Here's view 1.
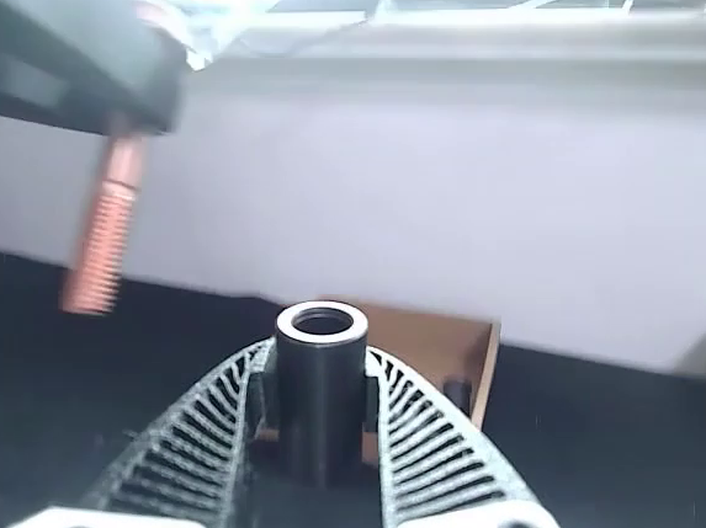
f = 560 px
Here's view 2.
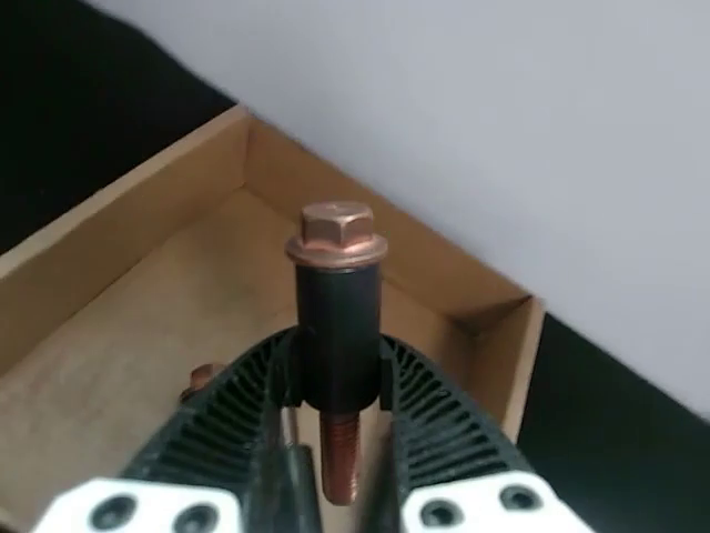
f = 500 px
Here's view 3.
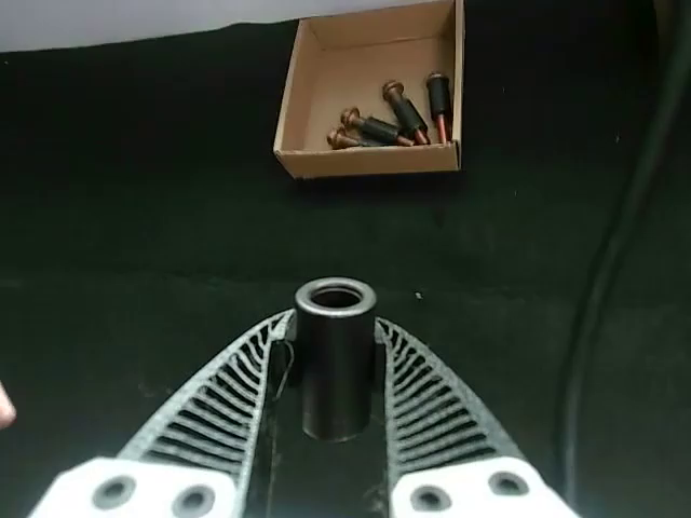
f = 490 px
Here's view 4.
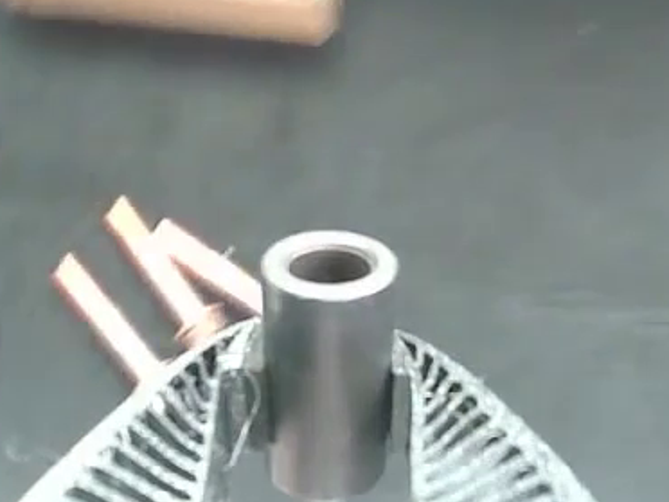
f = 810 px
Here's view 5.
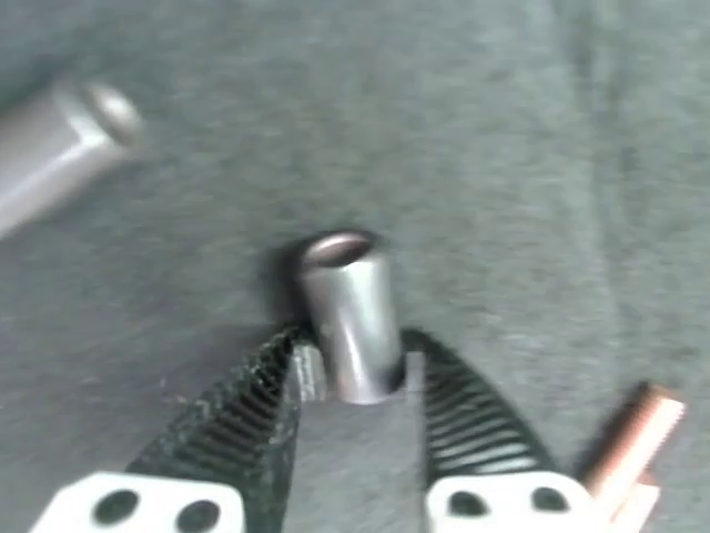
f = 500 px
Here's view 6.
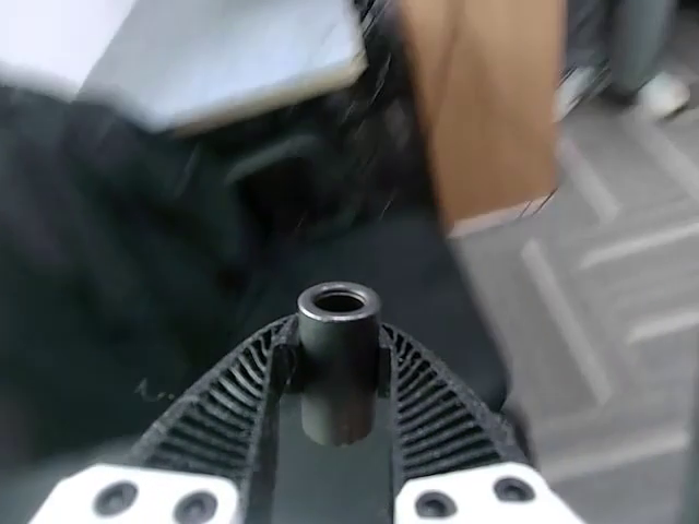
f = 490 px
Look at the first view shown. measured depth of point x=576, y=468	364 mm.
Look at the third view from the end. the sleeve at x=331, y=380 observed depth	113 mm.
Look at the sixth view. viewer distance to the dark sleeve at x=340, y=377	123 mm.
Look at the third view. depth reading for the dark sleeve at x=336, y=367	121 mm.
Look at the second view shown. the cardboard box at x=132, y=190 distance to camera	232 mm.
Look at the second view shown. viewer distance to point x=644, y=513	260 mm.
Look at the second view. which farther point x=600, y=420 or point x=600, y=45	Point x=600, y=420.
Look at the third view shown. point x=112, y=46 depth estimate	684 mm.
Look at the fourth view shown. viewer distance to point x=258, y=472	336 mm.
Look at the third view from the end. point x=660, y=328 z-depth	345 mm.
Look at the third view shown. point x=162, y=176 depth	539 mm.
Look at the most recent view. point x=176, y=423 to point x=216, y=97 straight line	657 mm.
